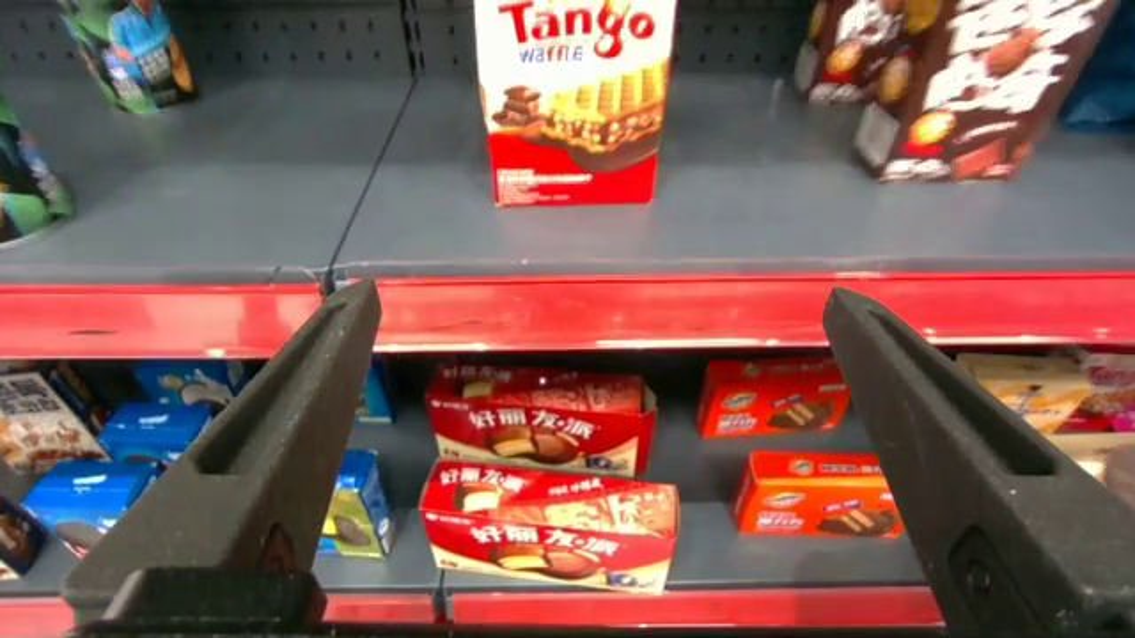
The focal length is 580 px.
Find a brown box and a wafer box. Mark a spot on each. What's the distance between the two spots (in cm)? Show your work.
Brown box: pixel (983, 68), depth ≈ 33.1 cm
Wafer box: pixel (522, 523), depth ≈ 52.3 cm
Difference in the image plane ≈ 43.0 cm
Depth difference = 52.3 − 33.1 = 19.2 cm
Distance = √(difference in the image plane² + depth difference²) = √(43.0² + 19.2²) = 47.1 cm
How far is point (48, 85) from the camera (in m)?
0.51
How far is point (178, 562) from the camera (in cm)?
6.4
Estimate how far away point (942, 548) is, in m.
0.09
